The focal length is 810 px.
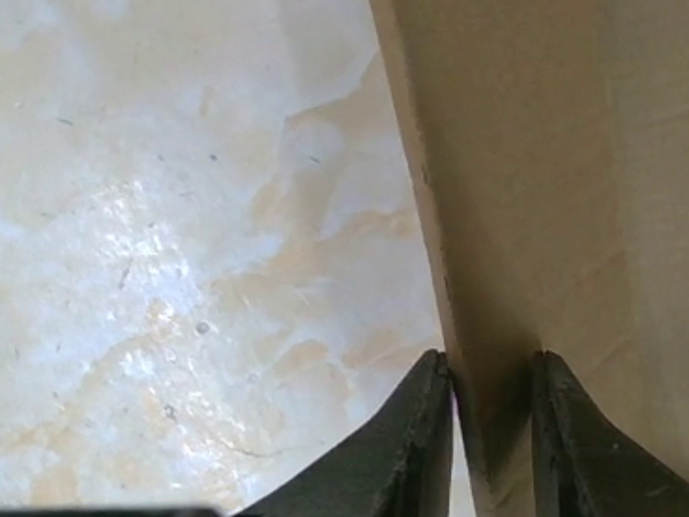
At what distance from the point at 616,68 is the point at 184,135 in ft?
0.321

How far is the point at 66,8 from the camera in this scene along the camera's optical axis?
18.9cm

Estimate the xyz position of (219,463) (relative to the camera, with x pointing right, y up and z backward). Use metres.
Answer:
(-0.031, -0.052, -0.213)

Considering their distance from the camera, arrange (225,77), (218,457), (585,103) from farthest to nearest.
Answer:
(218,457) > (225,77) > (585,103)

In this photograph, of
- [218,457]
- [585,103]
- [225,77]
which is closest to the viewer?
[585,103]

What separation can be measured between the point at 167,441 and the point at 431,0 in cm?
13.0

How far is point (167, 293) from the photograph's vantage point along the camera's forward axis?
0.203 metres

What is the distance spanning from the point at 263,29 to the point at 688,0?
92 mm

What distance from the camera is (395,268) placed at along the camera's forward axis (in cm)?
19.3

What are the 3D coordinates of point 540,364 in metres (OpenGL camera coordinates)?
(0.034, -0.018, -0.138)

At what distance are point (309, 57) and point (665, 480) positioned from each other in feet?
0.421

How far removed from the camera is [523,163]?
6.00 inches

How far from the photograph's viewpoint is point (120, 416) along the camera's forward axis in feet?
0.699

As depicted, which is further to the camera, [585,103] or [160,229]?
[160,229]

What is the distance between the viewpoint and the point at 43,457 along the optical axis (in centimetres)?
21.9

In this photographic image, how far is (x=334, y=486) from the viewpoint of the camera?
8.8 cm

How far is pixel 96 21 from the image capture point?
0.189m

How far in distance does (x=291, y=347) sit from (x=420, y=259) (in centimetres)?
3.9

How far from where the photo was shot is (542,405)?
12.3cm

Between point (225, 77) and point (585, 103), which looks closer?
point (585, 103)

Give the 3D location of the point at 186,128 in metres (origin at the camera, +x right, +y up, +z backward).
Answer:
(-0.035, 0.029, -0.192)

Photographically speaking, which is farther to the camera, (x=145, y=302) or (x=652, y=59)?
(x=145, y=302)

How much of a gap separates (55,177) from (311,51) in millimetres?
66
